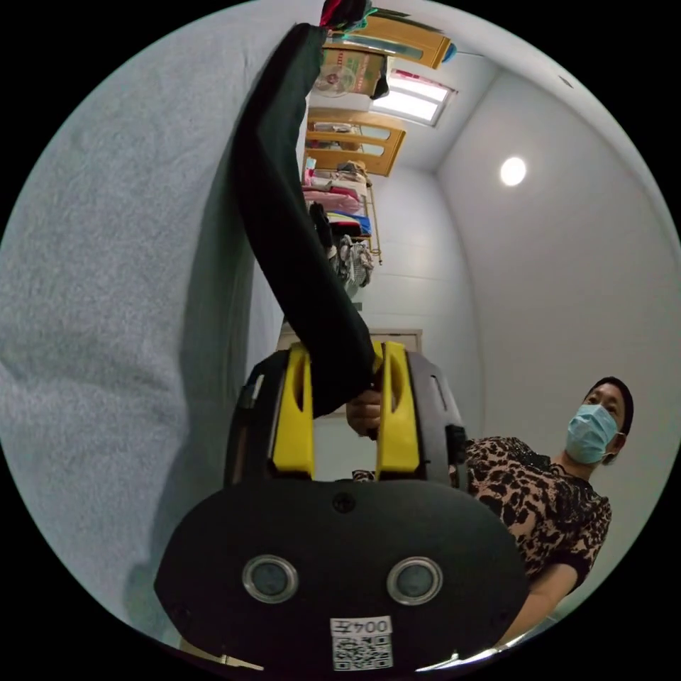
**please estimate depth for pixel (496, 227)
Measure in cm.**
That's 220.3cm.

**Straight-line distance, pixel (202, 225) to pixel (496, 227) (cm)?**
Roughly 367.1cm in a straight line.

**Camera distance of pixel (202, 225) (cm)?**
10.6cm.

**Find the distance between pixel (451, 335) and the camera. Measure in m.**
Pixel (451, 335) sits about 2.747m away.

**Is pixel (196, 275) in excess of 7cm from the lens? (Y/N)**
Y

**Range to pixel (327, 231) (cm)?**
164.4cm, roughly.

